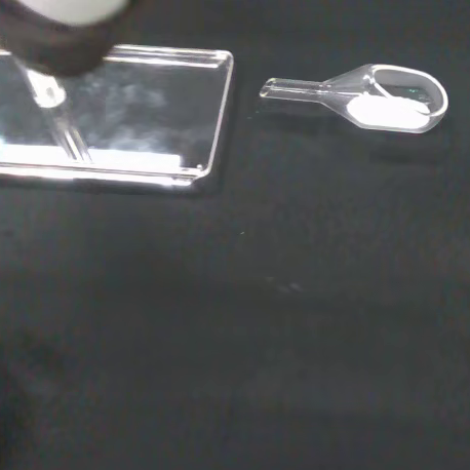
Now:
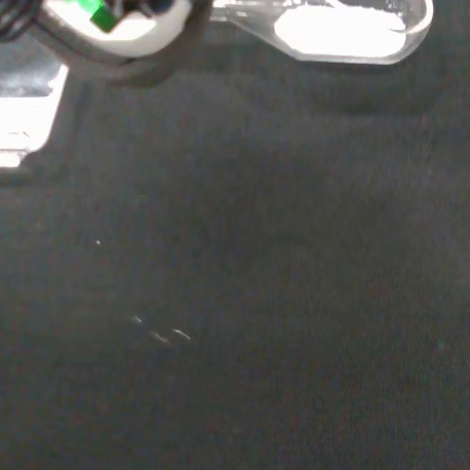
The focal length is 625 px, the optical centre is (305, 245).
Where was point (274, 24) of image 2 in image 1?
[346, 105]
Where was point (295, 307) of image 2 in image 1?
[363, 275]
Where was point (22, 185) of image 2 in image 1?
[194, 197]
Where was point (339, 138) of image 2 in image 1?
[388, 178]
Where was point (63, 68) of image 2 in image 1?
[216, 126]
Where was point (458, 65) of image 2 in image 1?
[462, 136]
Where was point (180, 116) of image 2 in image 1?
[289, 160]
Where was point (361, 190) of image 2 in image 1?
[402, 210]
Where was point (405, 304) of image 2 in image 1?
[428, 276]
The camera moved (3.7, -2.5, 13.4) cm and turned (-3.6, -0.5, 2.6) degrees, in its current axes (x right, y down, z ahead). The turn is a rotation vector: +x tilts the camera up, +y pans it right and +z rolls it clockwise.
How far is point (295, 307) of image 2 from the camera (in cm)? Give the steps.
Same point in image 1: (363, 275)
Lens distortion: small
Corrected for the turn = (363, 275) rotated by (3.6, 0.5, -2.6) degrees = (369, 233)
Disparity in x = 369 - 295 = 74 px
Pixels from centre = 369 - 305 = 64 px
Depth = (focal length × move right - pixels from centre × move ahead) / disparity = (625 × 3.7 - 64 × 13.4) / 74 = (2312.5 - 857.6) / 74 = 1454.9 / 74 = 19.7 cm
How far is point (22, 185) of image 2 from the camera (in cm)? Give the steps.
Same point in image 1: (194, 197)
Lens distortion: small
Corrected for the turn = (194, 197) rotated by (3.6, 0.5, -2.6) degrees = (196, 162)
Disparity in x = 196 - 22 = 174 px
Pixels from centre = 196 - 305 = -109 px
Depth = (focal length × move right - pixels from centre × move ahead) / disparity = (625 × 3.7 - (-109) × 13.4) / 174 = (2312.5 - (-1460.6)) / 174 = 3773.1 / 174 = 21.7 cm
